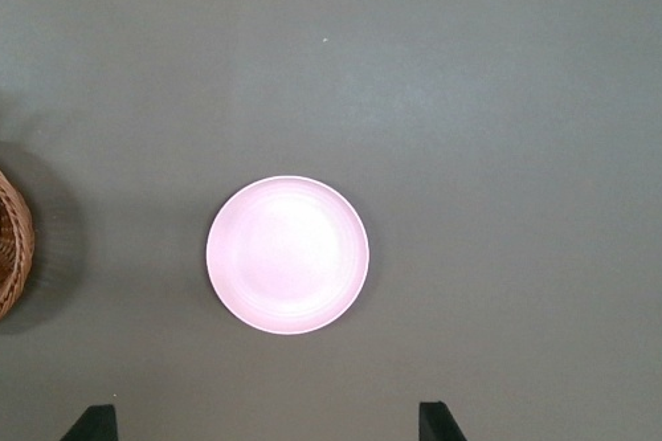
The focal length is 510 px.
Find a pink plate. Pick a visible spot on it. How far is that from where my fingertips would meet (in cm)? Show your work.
Where the fingertips would meet: pixel (268, 412), depth: about 16.4 cm
Pink plate: pixel (289, 249), depth: about 63.8 cm
Ahead = object depth - fingertip depth = 63.8 - 16.4 = 47.4 cm
Right of the fingertips: about -0.5 cm
Down from the fingertips: about -3.0 cm
Straight-line distance = sqrt(ahead^2 + right^2 + down^2) = sqrt(47.4^2 + (-0.5)^2 + (-3.0)^2) = 47.5 cm
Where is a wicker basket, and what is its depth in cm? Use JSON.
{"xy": [3, 282], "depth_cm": 62.0}
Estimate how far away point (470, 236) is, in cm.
64.2
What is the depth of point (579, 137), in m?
0.623
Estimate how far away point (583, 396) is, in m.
0.677
